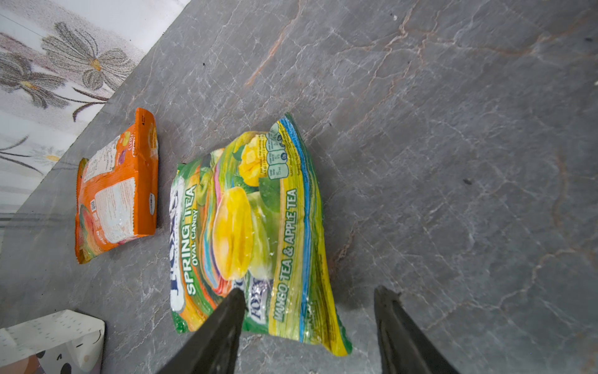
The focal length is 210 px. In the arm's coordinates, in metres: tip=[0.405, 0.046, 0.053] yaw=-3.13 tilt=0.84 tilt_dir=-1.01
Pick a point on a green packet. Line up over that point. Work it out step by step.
Green packet: pixel (252, 220)
Where the gripper would land: (324, 288)
Offset right in the image ≈ -0.037 m
Offset up in the image ≈ 0.034 m
Image right, in the arm's axes = (cos(yaw), sin(yaw)) = (cos(-3.13), sin(-3.13)) = (-1.000, -0.012)
Image up, in the arm's axes = (-sin(yaw), cos(yaw)) = (0.012, -1.000)
Move = offset right · image right + offset up · image up = -0.037 · (-1.000, -0.012) + 0.034 · (0.012, -1.000) = (0.037, -0.034) m
Target = tip + move = (0.405, 0.046) + (0.037, -0.034) = (0.442, 0.012) m
Distance to move = √(0.037² + (-0.034)²) = 0.050 m
Lined up before moving (within 0.02 m)? 0.050 ≥ 0.02, so no
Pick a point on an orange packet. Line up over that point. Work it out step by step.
Orange packet: pixel (119, 194)
Where the gripper would land: (324, 288)
Offset right in the image ≈ -0.239 m
Offset up in the image ≈ 0.066 m
Image right, in the arm's axes = (cos(yaw), sin(yaw)) = (cos(-3.13), sin(-3.13)) = (-1.000, -0.012)
Image up, in the arm's axes = (-sin(yaw), cos(yaw)) = (0.012, -1.000)
Move = offset right · image right + offset up · image up = -0.239 · (-1.000, -0.012) + 0.066 · (0.012, -1.000) = (0.240, -0.063) m
Target = tip + move = (0.405, 0.046) + (0.240, -0.063) = (0.645, -0.017) m
Distance to move = √(0.240² + (-0.063)²) = 0.248 m
Lined up before moving (within 0.02 m)? 0.248 ≥ 0.02, so no
